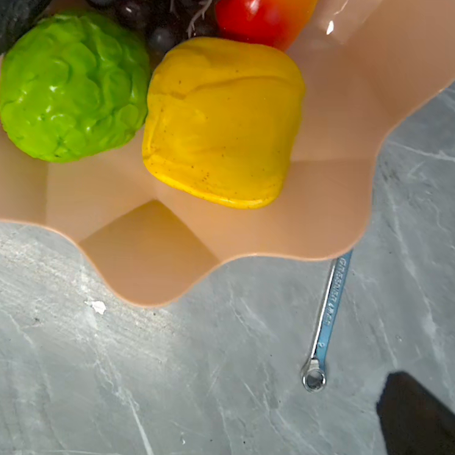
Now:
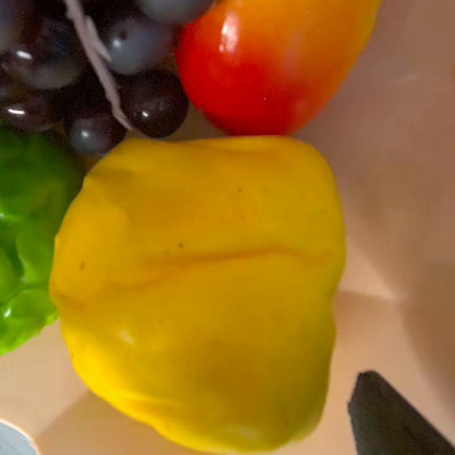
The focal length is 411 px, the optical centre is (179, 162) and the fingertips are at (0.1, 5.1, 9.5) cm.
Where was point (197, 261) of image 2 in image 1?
[245, 79]
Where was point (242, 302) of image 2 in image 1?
[261, 104]
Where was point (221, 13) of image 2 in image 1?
out of view
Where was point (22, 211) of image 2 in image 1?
[136, 60]
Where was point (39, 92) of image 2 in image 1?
out of view
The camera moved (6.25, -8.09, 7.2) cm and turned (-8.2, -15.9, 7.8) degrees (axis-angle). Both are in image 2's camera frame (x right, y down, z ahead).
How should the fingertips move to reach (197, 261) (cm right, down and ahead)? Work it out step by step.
Match in image 1: (245, 79)
Lens distortion: small
With the camera's turn undone = (245, 79) rotated by (8.2, 15.9, -7.8) degrees = (358, -13)
Parallax in y = -13 - 261 = -274 px
Pixels from centre = -13 - 162 = -175 px
Depth = (focal length * move down - pixels from centre * move ahead) / parallax = (411 * (-8.09) - (-175) * 7.2) / (-274) = (-3324.99 - (-1260)) / (-274) = -2064.99 / (-274) = 7.5 cm
Right of the camera = (x - centre x) * depth / focal length = (197 - 179) * 7.5 / 411 = 0.3 cm
Down from the camera = (y - centre y) * depth / focal length = (261 - 162) * 7.5 / 411 = 1.8 cm
From the fingertips = (right, down, depth) - fingertips = (0.3, 1.8, 7.5) - (0.1, 5.1, 9.5) = (0.2, -3.3, -2.0) cm
Between the fingers? no
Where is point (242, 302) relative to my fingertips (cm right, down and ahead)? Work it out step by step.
Match in image 1: (261, 104)
Lens distortion: small
With the camera's turn undone = (261, 104) rotated by (8.2, 15.9, -7.8) degrees = (381, 12)
Parallax in y = 12 - 302 = -290 px
Pixels from centre = 12 - 162 = -150 px
Depth = (focal length * move down - pixels from centre * move ahead) / parallax = (411 * (-8.09) - (-150) * 7.2) / (-290) = (-3324.99 - (-1080)) / (-290) = -2244.99 / (-290) = 7.7 cm
Right of the camera ≈ 1.2 cm
Down from the camera ≈ 2.4 cm
From the fingertips = (right, down, depth) - fingertips = (1.2, 2.4, 7.7) - (0.1, 5.1, 9.5) = (1.1, -2.7, -1.8) cm
Between the fingers? no
